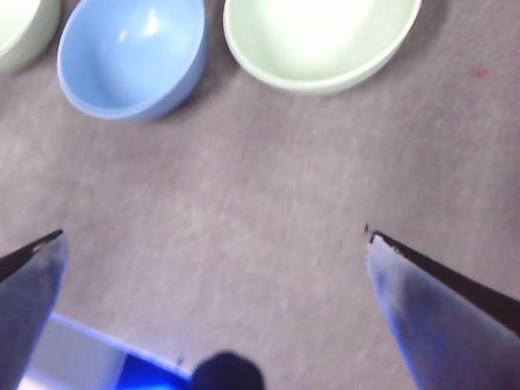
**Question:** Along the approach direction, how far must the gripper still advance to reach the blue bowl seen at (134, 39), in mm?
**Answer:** 321 mm

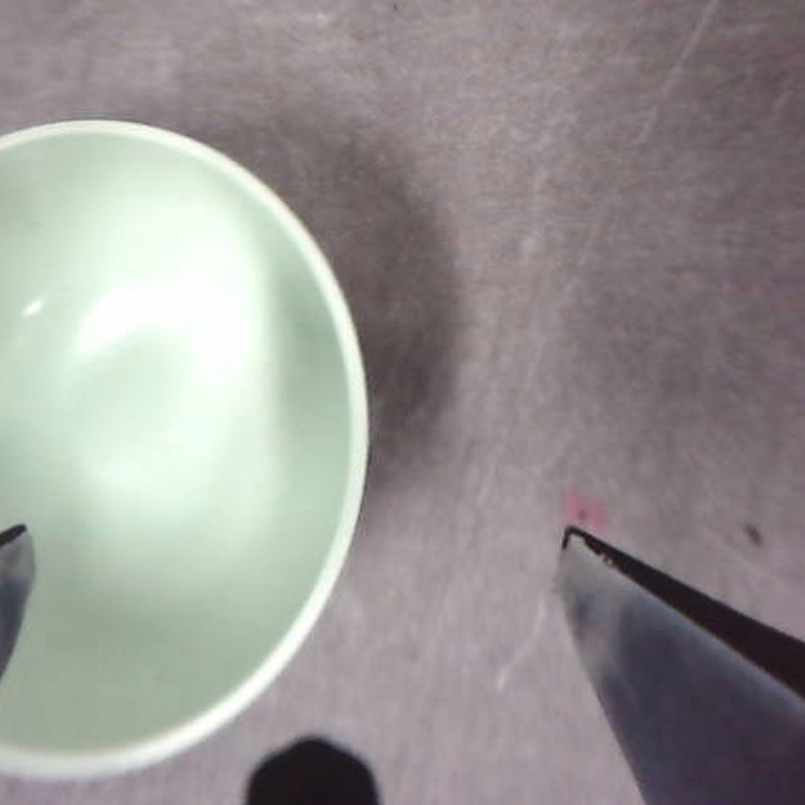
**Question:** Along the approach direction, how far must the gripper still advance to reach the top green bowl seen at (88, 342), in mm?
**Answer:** 98 mm

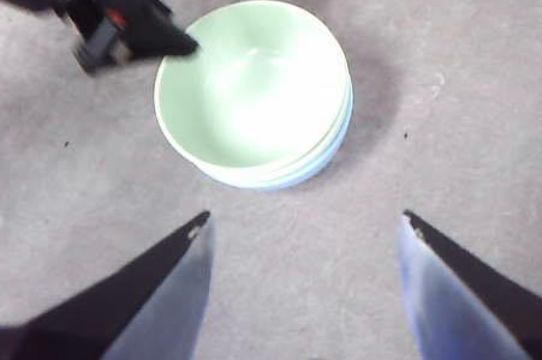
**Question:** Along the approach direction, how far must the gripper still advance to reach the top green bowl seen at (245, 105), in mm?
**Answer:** 303 mm

